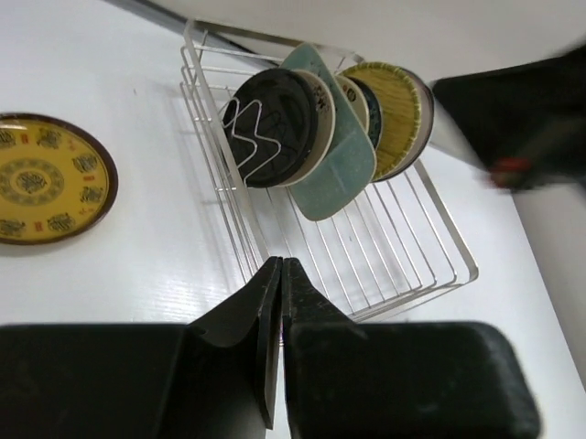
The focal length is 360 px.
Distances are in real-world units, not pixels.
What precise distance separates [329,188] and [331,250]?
0.110 metres

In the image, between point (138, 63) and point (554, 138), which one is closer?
point (554, 138)

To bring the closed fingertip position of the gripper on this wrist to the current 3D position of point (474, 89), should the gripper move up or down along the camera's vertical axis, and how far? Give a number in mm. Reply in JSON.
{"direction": "up", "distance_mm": 98}

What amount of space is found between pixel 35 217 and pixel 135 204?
3.70 inches

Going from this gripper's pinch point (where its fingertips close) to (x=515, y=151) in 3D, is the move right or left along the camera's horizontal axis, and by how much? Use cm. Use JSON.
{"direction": "right", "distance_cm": 12.1}

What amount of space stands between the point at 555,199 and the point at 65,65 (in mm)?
990

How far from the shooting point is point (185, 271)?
393mm

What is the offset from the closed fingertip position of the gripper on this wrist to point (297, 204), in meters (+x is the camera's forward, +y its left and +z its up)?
(0.322, -0.008, 0.043)

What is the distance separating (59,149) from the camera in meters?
0.380

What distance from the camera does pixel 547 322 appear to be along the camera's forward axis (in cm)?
70.0

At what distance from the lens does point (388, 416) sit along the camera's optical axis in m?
0.029

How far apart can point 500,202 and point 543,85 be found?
2.413 ft

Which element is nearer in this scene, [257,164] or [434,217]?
[257,164]

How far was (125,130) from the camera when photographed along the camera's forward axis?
43.5 centimetres

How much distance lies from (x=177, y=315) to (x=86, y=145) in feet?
0.690

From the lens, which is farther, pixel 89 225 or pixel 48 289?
pixel 89 225

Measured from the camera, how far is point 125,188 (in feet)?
1.316

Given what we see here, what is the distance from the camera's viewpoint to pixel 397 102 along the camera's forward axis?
482 mm

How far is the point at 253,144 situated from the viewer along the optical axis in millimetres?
444

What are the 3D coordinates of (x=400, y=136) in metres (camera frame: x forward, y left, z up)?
(0.477, -0.140, 0.117)

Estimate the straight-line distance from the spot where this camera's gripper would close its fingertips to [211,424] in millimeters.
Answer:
106

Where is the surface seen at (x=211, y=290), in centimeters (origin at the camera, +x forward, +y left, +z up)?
(39.7, 9.4, -7.3)

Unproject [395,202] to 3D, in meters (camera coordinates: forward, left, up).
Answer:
(0.630, -0.175, 0.039)

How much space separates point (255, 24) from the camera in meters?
0.588

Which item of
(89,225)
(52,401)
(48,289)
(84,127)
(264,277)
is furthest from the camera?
(84,127)

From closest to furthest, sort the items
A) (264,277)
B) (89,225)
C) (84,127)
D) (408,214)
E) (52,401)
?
(52,401), (264,277), (89,225), (84,127), (408,214)

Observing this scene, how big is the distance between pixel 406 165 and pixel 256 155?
21.0 cm
